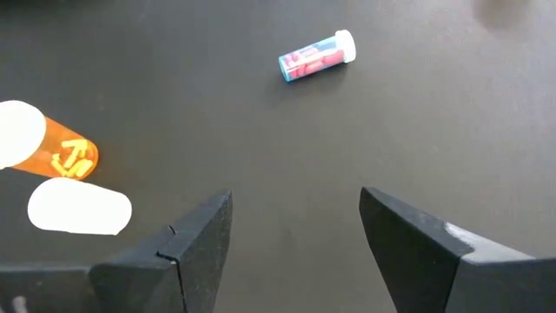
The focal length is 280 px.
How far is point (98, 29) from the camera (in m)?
0.293
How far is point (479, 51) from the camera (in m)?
0.248
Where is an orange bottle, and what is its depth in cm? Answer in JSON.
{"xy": [48, 147], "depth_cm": 19.3}
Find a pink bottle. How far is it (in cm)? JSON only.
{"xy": [317, 54], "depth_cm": 24.0}
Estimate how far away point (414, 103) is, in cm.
23.7
